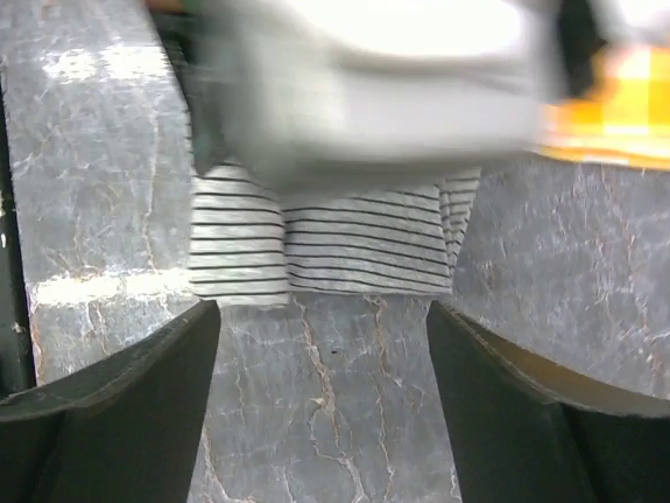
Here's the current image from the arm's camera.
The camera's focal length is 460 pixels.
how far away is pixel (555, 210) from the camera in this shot 255 mm
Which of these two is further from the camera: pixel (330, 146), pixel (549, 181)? pixel (549, 181)
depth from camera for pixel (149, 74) 230 mm
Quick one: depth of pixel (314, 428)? 254 mm
